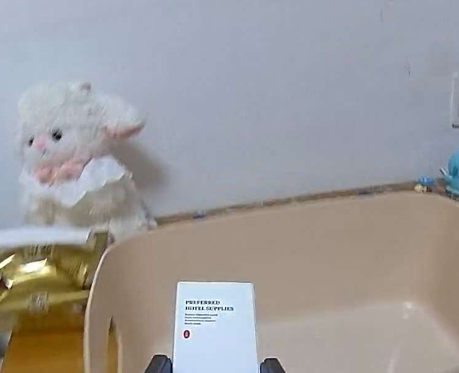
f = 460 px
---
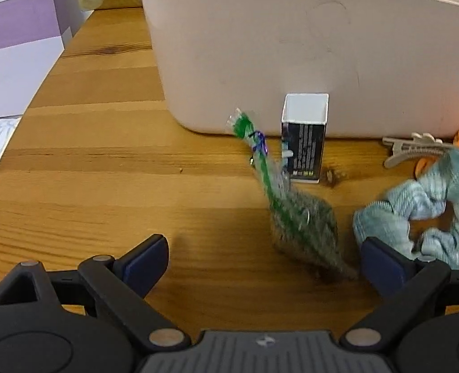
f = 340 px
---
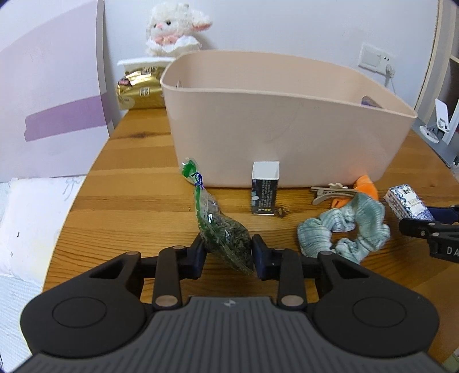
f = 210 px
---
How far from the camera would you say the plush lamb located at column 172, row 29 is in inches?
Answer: Somewhere near 14.3 inches.
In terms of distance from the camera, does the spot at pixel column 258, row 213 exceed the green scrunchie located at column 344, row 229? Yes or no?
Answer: yes
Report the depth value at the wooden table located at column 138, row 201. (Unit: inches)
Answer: Somewhere near 8.7 inches.
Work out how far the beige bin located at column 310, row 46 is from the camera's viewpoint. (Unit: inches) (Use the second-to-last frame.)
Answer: Around 5.8 inches.
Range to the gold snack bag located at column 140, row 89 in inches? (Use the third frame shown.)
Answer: The gold snack bag located at column 140, row 89 sits about 14.0 inches away.
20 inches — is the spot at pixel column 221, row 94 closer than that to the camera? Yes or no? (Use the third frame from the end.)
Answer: no
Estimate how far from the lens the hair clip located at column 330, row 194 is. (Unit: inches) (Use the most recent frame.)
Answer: About 8.3 inches from the camera.
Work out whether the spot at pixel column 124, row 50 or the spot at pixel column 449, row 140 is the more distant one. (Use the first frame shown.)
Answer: That would be the spot at pixel column 449, row 140.
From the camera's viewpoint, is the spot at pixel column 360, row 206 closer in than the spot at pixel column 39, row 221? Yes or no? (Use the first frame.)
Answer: yes
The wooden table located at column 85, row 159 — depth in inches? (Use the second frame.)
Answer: The wooden table located at column 85, row 159 sits about 8.6 inches away.
